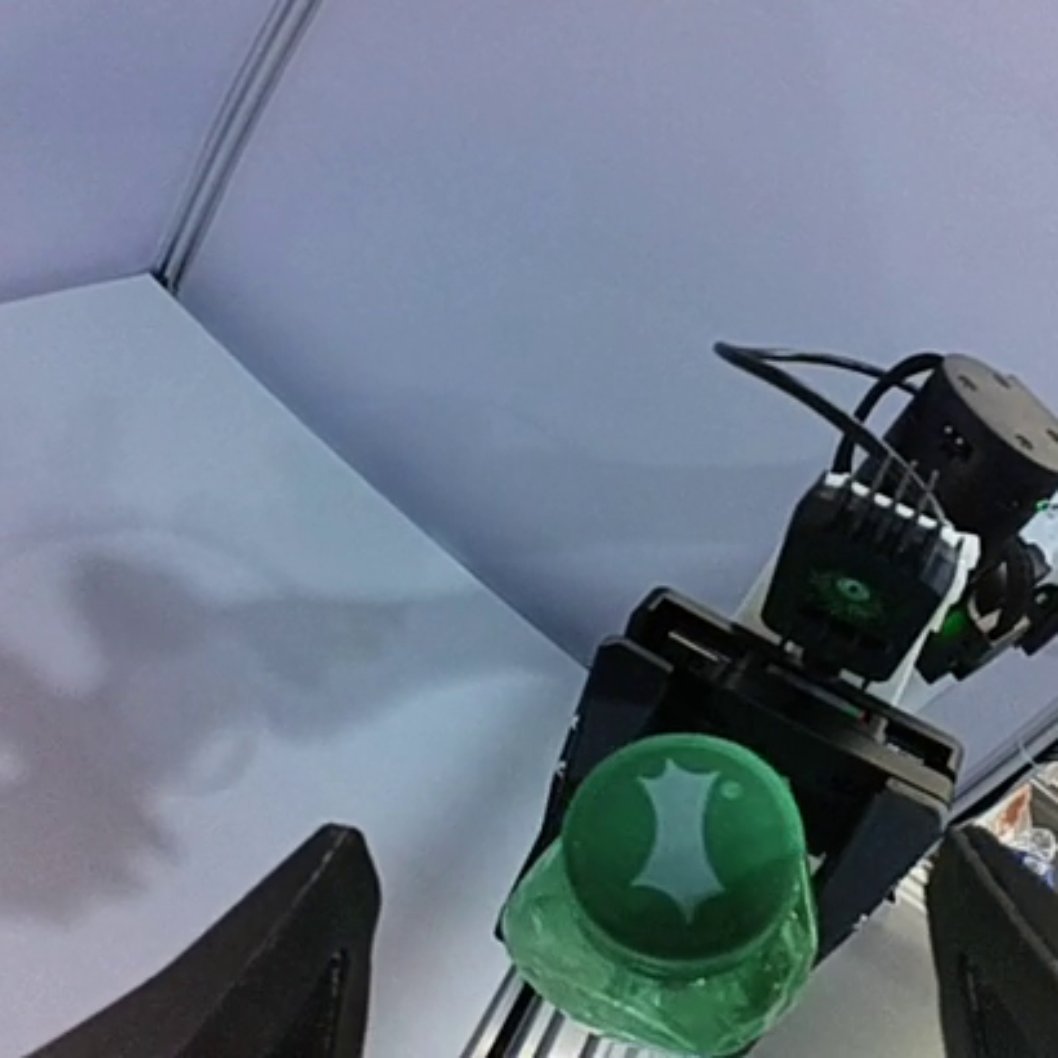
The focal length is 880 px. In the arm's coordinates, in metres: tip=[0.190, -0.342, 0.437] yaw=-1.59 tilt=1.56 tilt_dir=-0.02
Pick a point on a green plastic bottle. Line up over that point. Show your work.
Green plastic bottle: pixel (664, 922)
Where the gripper would land: (652, 882)
Error right in the picture ≈ 0.003 m
Error up in the picture ≈ -0.004 m
Picture right, in the arm's axes = (cos(yaw), sin(yaw)) = (cos(-1.59), sin(-1.59)) = (-0.019, -1.000)
Picture up, in the arm's axes = (-sin(yaw), cos(yaw)) = (1.000, -0.019)
Move = error right × picture right + error up × picture up = 0.003 × (-0.019, -1.000) + (-0.004) × (1.000, -0.019) = (-0.004, -0.003) m
Goal = tip + move = (0.190, -0.342) + (-0.004, -0.003) = (0.186, -0.345) m
Length of the move = √((-0.004)² + (-0.003)²) = 0.005 m
Lined up to begin with (within 0.02 m)? 0.005 < 0.02, so yes
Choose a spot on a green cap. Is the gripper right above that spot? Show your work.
Green cap: pixel (682, 839)
Where the gripper would land: (652, 882)
Error right in the picture ≈ 0.000 m
Error up in the picture ≈ 0.004 m
Picture right, in the arm's axes = (cos(yaw), sin(yaw)) = (cos(-1.59), sin(-1.59)) = (-0.019, -1.000)
Picture up, in the arm's axes = (-sin(yaw), cos(yaw)) = (1.000, -0.019)
Move = error right × picture right + error up × picture up = 0.000 × (-0.019, -1.000) + 0.004 × (1.000, -0.019) = (0.004, 0.000) m
Goal = tip + move = (0.190, -0.342) + (0.004, 0.000) = (0.194, -0.342) m
Length of the move = √(0.004² + 0.000²) = 0.004 m
Lined up (within 0.02 m)? 0.004 < 0.02, so yes
